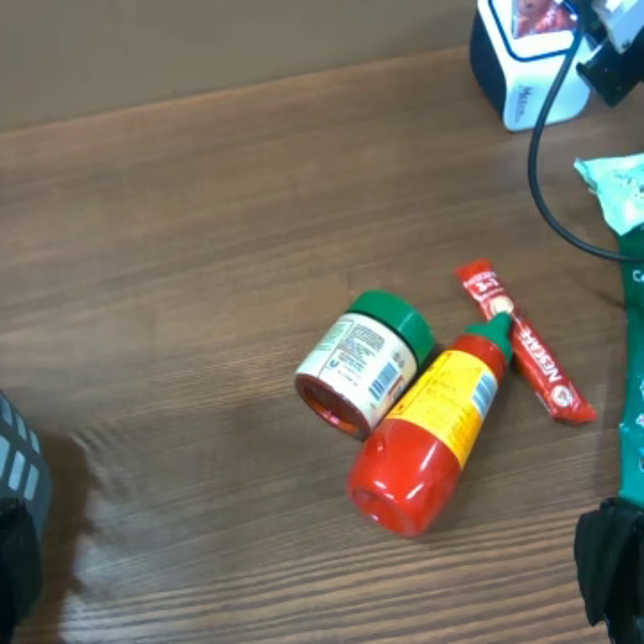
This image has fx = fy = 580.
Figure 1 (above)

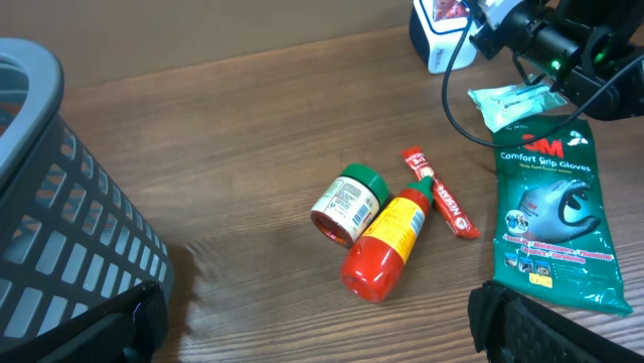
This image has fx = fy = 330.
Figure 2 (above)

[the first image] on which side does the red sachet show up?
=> right
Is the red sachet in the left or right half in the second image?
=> right
